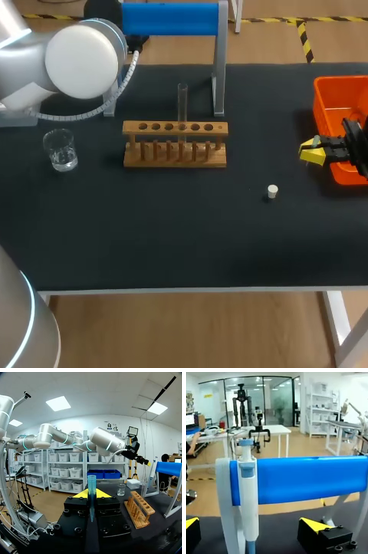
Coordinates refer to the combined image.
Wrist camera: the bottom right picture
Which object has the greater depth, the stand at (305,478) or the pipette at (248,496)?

the stand

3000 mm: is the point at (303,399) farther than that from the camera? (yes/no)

yes

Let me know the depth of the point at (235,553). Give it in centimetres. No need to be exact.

~21 cm

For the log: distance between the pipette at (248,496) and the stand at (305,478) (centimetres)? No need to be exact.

~9 cm

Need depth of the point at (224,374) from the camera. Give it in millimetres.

~4347 mm

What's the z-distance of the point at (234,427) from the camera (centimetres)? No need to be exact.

~189 cm

